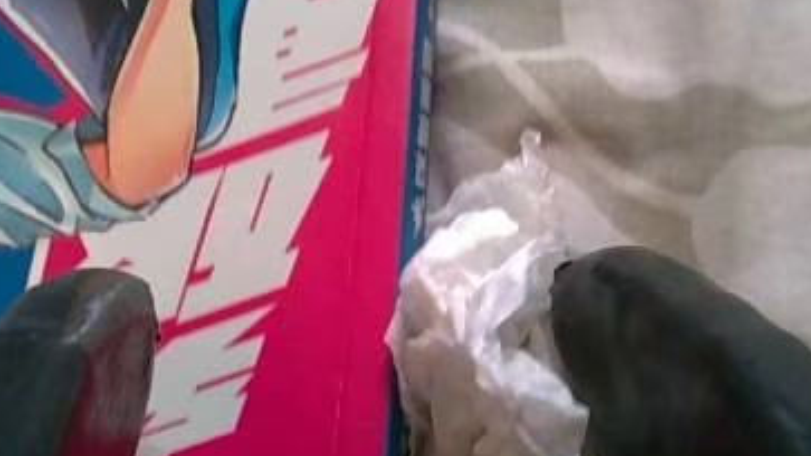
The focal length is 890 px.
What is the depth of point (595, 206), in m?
0.11
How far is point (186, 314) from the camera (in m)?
0.11
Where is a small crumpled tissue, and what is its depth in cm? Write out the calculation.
Position in the image: (490, 358)
Endpoints: (391, 344), (561, 368)
Span in pixels = √((561 − 391)² + (368 − 344)²) = 172 px
Real span ≈ 2.0 cm
Depth = focal length × real span ÷ span in pixels = 890 × 2.0 ÷ 172 = 10.3 cm
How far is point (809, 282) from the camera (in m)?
0.10
